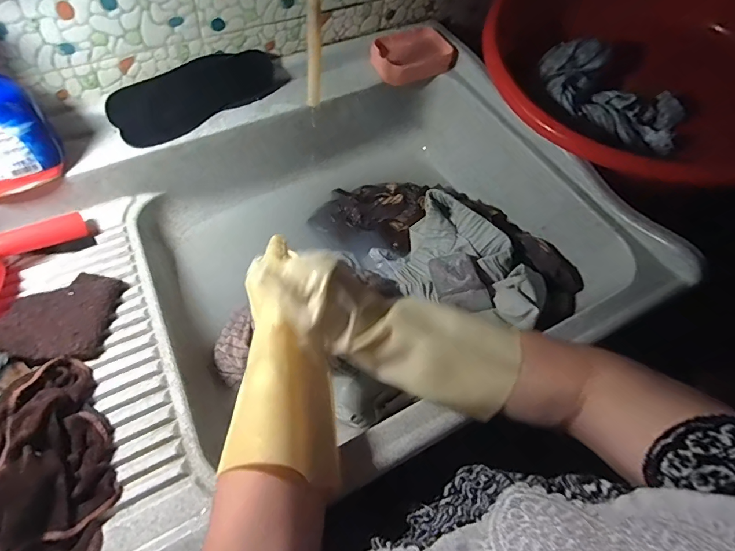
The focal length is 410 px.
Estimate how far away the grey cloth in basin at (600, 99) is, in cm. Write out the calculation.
Edge pixels: (550, 47), (674, 151)
Actual span ≈ 26.6 cm
Apparent span = √((674 - 550)² + (151 - 47)²) = 162 px
Distance = focal length · actual span / apparent span = 410 · 26.6 / 162 = 67.3 cm
